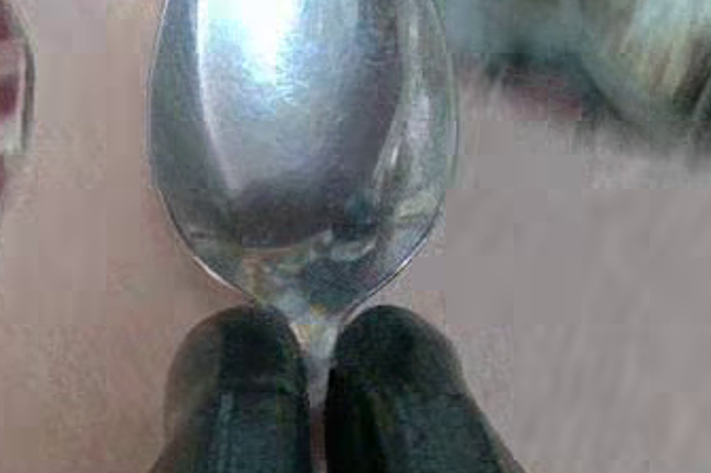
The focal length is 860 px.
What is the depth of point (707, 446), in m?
0.13
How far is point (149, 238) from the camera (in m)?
0.14
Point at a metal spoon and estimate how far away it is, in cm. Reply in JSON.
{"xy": [306, 121], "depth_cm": 11.2}
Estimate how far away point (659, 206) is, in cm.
15.2
